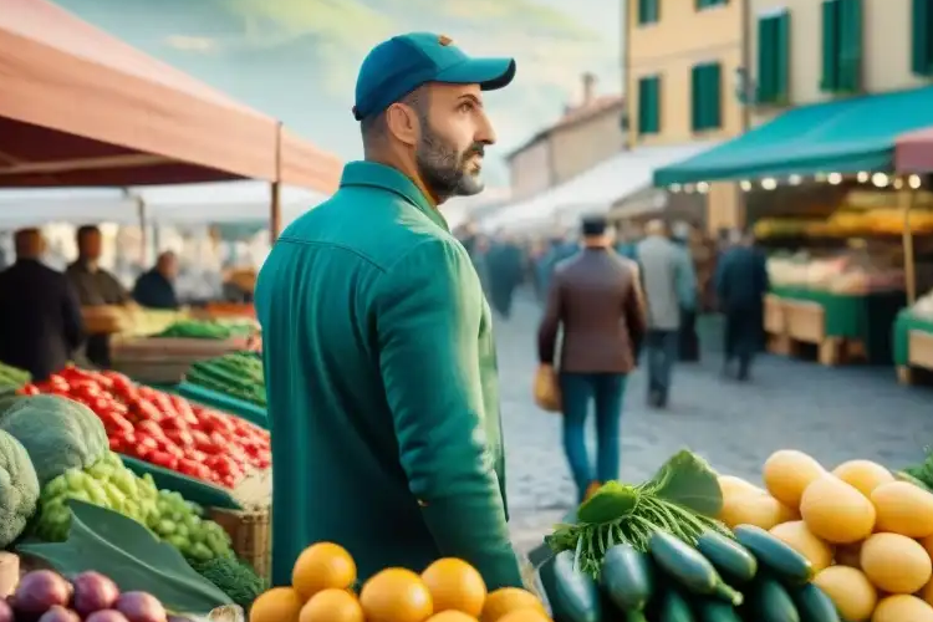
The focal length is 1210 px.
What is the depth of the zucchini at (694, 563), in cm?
249.0
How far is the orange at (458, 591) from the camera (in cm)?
237.5
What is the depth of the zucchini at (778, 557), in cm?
257.4
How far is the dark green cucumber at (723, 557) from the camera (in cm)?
254.7
